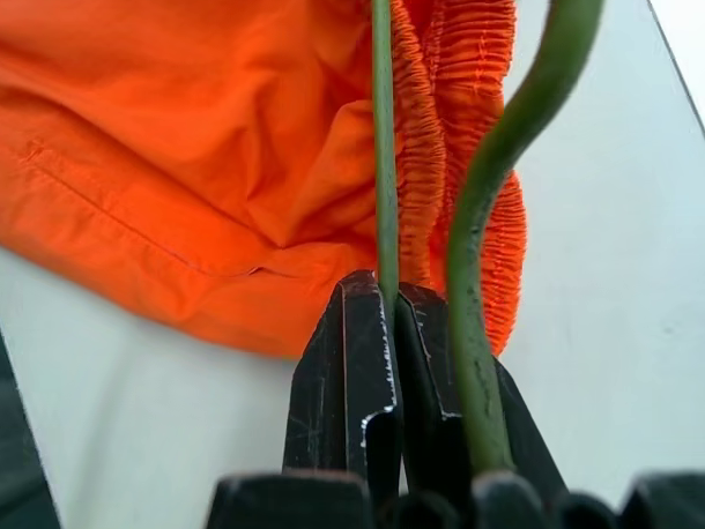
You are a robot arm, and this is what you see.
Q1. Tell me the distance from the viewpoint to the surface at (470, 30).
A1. 10.3 centimetres or so.

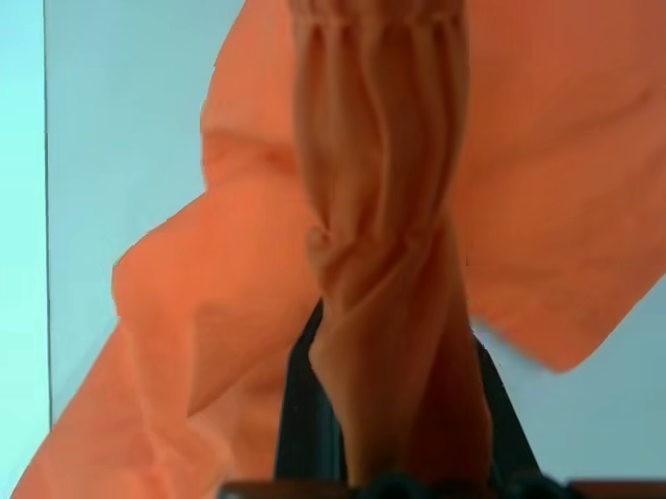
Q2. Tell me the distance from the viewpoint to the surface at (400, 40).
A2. 8.0 centimetres or so.

